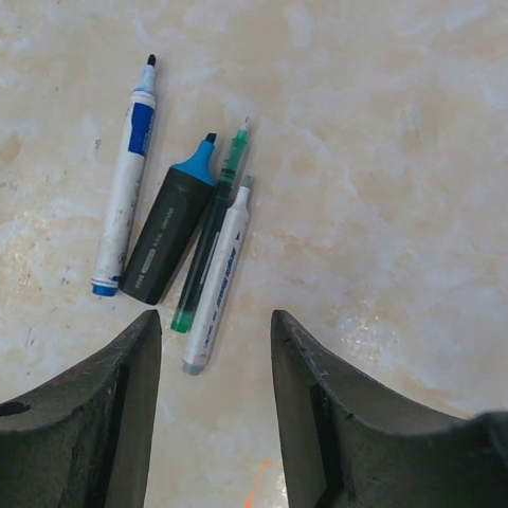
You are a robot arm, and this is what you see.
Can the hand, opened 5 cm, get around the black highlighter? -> yes
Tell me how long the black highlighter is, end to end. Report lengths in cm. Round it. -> around 10 cm
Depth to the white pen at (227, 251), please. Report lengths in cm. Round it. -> around 25 cm
